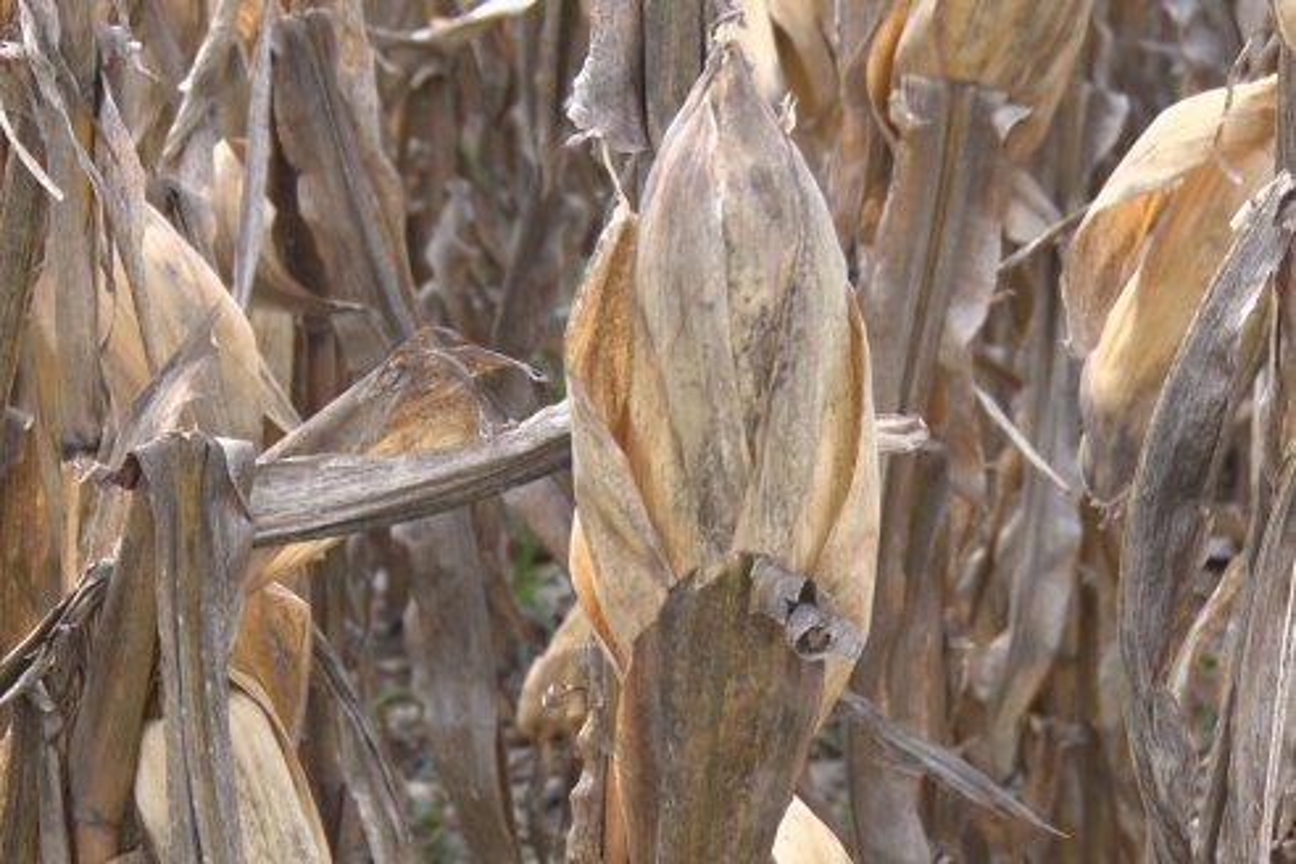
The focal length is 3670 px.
The papery husk at x=720, y=378: how wide? Report lengths in centimeters. Tell me briefly.
=> 8.6 cm, roughly.
